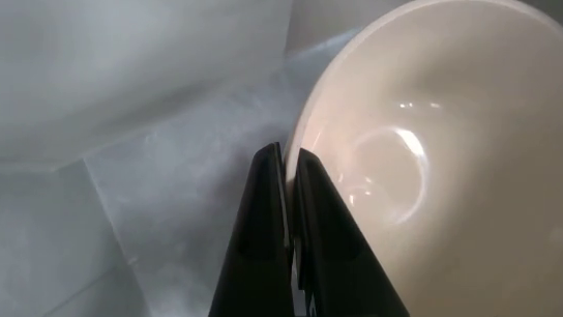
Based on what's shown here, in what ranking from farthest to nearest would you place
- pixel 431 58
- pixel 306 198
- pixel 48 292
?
pixel 48 292, pixel 431 58, pixel 306 198

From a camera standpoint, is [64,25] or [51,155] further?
[51,155]

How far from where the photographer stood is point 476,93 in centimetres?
15.7

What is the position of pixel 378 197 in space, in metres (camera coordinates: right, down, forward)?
(0.047, 0.019, 0.168)

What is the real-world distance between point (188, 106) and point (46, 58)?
33.5 centimetres

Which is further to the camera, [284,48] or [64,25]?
[284,48]

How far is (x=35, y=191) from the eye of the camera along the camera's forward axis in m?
0.49

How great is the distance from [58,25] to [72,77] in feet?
0.28

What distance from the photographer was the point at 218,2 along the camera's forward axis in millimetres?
275

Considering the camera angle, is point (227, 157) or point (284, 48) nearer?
point (284, 48)

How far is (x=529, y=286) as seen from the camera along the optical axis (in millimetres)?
148

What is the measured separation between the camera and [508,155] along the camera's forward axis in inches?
6.44

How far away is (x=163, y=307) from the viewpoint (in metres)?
0.70

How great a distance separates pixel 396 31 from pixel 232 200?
607 millimetres

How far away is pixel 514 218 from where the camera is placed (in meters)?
0.16

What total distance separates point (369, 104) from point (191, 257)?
2.086 ft

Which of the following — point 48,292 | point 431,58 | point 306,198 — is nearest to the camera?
point 306,198

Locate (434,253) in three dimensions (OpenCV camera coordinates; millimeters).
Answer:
(75, 47, 168)

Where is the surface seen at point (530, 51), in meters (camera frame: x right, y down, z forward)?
(0.095, -0.041, 0.135)

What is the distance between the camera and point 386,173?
16.9 cm

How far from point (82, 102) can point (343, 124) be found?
0.30 metres

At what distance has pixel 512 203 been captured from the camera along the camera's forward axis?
0.16 m

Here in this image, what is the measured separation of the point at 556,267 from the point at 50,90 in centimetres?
36.0
